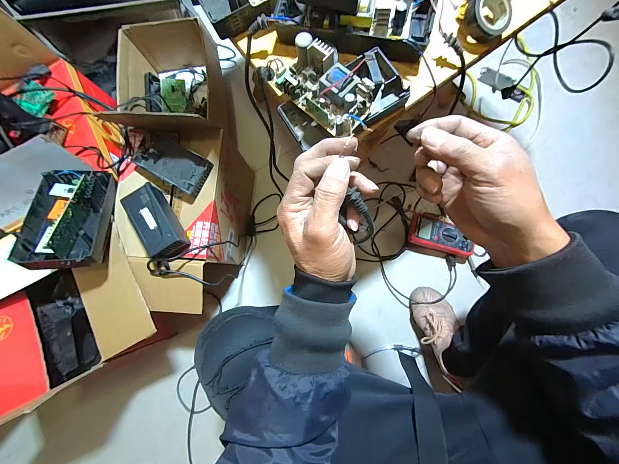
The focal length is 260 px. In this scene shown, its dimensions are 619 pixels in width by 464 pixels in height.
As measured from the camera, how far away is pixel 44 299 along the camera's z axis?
0.64m

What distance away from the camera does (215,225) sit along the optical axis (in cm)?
61.9

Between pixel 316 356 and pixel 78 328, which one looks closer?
pixel 316 356

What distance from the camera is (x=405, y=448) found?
33.0cm

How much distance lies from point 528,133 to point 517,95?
129 mm

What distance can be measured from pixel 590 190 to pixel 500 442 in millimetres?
894

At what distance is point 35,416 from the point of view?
79.3 cm

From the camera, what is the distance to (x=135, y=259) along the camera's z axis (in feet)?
1.90

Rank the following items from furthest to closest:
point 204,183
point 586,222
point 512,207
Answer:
point 204,183 → point 586,222 → point 512,207

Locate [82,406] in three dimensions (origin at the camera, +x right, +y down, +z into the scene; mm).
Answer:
(-718, 553, 829)

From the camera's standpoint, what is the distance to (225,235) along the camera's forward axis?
2.236ft

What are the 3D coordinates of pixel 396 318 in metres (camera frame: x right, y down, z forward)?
(0.264, 0.264, 0.797)

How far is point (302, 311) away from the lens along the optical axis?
243 mm

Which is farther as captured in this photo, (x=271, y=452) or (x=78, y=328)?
(x=78, y=328)

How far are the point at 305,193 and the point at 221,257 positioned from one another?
0.49 metres

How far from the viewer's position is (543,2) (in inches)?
12.39

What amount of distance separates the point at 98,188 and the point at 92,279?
0.651 ft

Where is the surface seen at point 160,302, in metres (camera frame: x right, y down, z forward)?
(-0.331, 0.157, 0.583)

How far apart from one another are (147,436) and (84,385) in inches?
9.89

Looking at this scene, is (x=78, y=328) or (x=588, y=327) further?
(x=78, y=328)

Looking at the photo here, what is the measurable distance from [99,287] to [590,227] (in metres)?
0.88

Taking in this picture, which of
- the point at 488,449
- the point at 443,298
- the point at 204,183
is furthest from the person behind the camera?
the point at 443,298

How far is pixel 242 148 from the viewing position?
0.93m
